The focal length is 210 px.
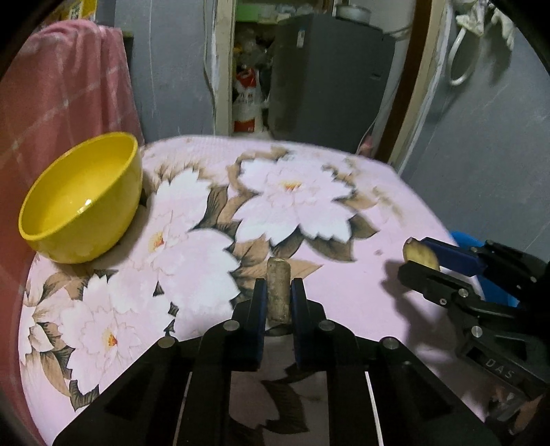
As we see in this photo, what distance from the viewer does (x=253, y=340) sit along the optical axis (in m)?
0.07

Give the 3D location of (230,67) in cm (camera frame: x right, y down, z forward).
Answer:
(-12.1, -43.3, 42.2)

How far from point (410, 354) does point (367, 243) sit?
11.5 cm

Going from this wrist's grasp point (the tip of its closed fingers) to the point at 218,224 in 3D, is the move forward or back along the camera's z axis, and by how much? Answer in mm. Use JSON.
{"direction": "forward", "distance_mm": 30}

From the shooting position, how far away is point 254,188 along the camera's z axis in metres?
0.17

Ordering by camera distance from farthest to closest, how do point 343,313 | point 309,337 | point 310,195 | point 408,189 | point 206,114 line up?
point 206,114
point 408,189
point 310,195
point 343,313
point 309,337

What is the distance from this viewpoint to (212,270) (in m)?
0.14

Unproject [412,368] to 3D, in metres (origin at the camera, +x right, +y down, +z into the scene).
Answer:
(0.047, 0.048, 0.050)

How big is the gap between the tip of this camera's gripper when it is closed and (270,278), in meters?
0.01

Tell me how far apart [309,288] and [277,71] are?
4.256 feet

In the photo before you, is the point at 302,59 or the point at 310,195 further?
the point at 302,59

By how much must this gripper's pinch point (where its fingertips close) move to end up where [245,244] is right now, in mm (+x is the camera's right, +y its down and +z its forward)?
(-23, -25, 25)

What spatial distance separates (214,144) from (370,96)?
41.13 inches

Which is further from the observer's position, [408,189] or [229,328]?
[408,189]

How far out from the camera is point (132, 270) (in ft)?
0.45

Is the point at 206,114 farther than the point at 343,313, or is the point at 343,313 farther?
the point at 206,114

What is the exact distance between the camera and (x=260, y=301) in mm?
100

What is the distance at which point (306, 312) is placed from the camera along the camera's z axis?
0.298 feet

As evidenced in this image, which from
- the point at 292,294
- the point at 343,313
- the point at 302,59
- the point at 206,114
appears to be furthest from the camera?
the point at 302,59

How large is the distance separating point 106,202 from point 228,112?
0.51m

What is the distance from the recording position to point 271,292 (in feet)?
0.39

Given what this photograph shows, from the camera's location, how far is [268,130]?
4.477 ft

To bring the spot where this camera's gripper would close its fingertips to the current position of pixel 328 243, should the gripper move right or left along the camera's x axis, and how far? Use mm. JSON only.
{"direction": "right", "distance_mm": 41}

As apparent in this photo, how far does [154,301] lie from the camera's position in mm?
126

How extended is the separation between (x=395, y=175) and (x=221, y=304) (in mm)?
262

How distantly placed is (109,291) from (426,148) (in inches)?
41.44

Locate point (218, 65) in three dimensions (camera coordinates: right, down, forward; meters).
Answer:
(-0.145, -0.415, 0.391)
